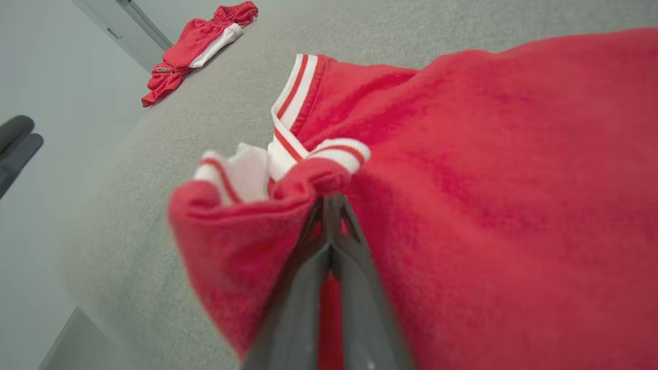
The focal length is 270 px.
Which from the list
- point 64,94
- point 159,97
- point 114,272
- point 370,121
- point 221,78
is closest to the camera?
point 370,121

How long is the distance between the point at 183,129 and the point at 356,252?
0.308 m

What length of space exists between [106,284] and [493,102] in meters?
0.346

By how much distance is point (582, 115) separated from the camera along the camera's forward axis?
10.2 centimetres

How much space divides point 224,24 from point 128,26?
0.709 meters

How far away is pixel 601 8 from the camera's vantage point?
0.147 metres

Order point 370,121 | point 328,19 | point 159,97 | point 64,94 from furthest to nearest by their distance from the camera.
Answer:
point 64,94, point 159,97, point 328,19, point 370,121

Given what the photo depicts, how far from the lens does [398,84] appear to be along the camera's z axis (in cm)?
16.7

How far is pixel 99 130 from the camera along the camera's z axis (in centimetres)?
73.7

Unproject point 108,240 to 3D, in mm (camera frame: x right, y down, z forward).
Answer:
(-239, 61, 284)

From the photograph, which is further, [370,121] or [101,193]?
[101,193]

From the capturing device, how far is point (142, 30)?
958mm

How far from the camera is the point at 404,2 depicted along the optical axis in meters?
0.243

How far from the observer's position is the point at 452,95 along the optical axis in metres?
0.131

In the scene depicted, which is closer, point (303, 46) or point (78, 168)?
point (303, 46)

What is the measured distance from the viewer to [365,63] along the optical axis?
21.5 centimetres

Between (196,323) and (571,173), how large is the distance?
213 mm

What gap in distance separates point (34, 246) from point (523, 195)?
1005 mm

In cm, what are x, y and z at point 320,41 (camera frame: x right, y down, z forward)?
(-0.8, -14.4, 27.2)

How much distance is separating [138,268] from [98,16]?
842 millimetres

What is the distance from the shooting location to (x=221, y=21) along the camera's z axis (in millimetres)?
443

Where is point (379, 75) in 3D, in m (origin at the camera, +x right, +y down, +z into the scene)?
(0.031, -0.068, 0.168)

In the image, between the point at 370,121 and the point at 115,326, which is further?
the point at 115,326
